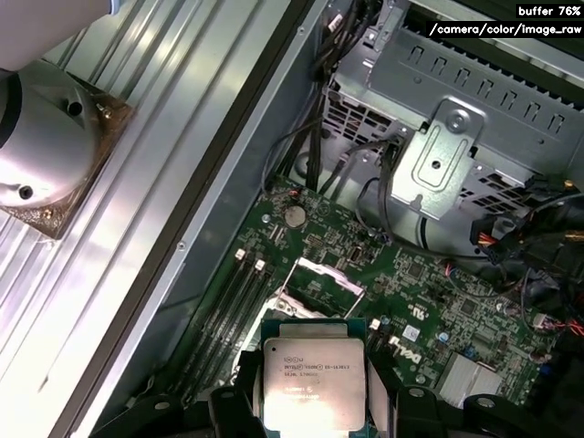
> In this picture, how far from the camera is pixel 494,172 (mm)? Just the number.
268
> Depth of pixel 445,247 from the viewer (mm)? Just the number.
349
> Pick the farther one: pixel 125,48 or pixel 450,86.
pixel 125,48
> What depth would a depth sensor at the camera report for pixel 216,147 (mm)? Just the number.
197
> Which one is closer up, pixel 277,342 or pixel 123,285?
pixel 277,342
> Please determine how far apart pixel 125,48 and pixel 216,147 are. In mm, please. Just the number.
275
